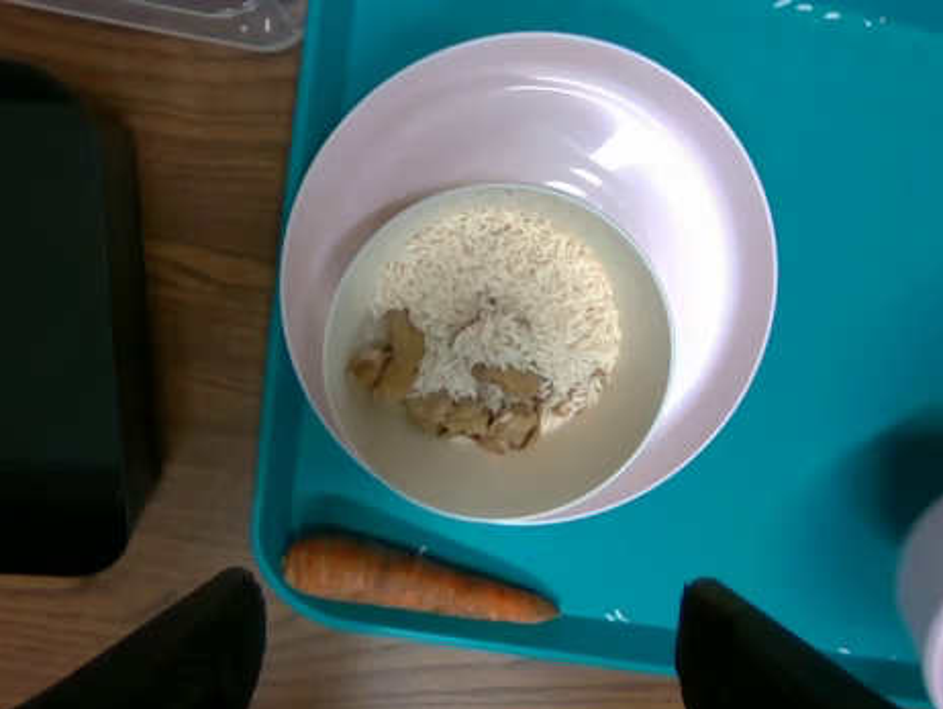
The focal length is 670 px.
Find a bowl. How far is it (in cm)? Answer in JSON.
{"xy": [468, 483], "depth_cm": 25.9}
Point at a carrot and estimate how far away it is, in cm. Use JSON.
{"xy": [337, 569], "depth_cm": 27.7}
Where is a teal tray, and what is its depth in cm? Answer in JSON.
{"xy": [927, 121], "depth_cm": 25.5}
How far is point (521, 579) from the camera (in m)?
0.311
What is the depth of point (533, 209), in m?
0.243
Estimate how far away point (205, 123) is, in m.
0.249
